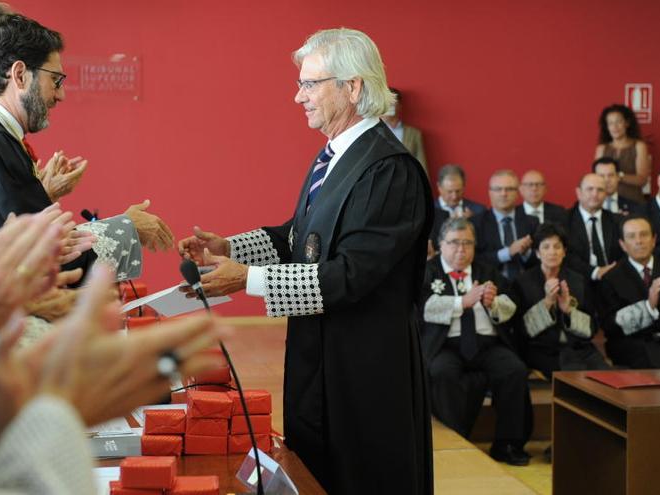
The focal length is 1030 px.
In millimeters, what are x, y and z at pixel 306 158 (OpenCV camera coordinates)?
(-189, -716, 8265)

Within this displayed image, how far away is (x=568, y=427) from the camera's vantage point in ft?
14.2

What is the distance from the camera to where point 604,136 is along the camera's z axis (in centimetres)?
818

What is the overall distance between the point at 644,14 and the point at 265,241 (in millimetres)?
6659

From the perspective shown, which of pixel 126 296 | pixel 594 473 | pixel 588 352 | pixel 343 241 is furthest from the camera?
pixel 588 352

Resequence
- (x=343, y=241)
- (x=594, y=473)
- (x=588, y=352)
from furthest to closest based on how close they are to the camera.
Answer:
(x=588, y=352) → (x=594, y=473) → (x=343, y=241)

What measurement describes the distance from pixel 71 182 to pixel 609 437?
253 cm

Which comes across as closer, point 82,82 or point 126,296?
point 126,296

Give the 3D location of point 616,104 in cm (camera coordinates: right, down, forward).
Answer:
(233, -116, 835)

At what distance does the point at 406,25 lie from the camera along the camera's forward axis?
833cm

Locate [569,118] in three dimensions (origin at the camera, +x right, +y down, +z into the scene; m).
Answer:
(2.01, -1.08, 8.62)

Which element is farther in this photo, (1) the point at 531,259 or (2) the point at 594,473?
(1) the point at 531,259

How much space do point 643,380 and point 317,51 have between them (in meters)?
2.14

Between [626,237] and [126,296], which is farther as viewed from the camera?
[626,237]

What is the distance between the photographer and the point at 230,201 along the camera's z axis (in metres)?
8.21

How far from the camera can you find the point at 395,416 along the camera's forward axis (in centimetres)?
255

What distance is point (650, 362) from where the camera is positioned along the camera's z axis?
570 centimetres

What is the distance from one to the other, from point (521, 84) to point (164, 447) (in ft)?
22.5

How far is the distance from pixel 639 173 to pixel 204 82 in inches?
137

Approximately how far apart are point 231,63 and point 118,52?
2.89ft

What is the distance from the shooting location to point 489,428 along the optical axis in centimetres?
540

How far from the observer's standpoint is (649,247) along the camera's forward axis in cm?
605

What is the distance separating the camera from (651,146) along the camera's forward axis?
871cm
